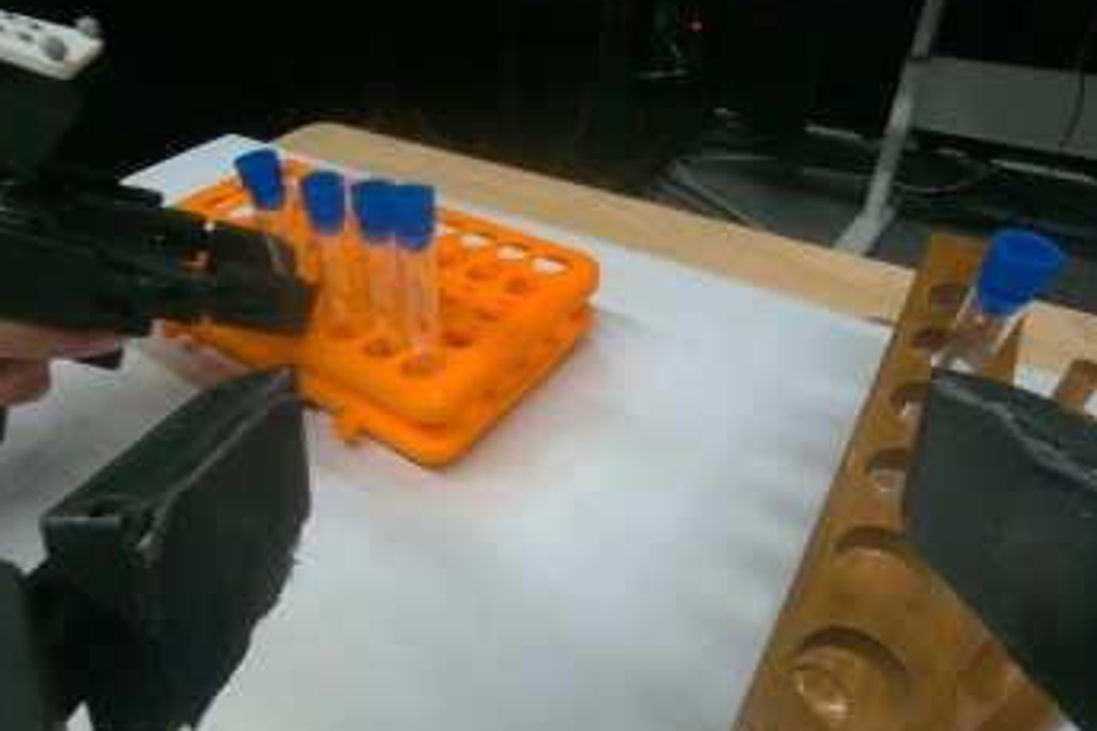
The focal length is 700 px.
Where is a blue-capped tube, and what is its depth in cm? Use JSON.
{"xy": [323, 183], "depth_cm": 24.6}
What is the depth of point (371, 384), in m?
0.277
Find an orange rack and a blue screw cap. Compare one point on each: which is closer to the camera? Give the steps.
Orange rack: at (515, 279), depth ≈ 32.2 cm
Blue screw cap: at (1025, 256), depth ≈ 17.7 cm
Depths: 17.7 < 32.2
Closer to the camera: blue screw cap
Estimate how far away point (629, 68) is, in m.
1.590
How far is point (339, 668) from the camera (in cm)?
23.1
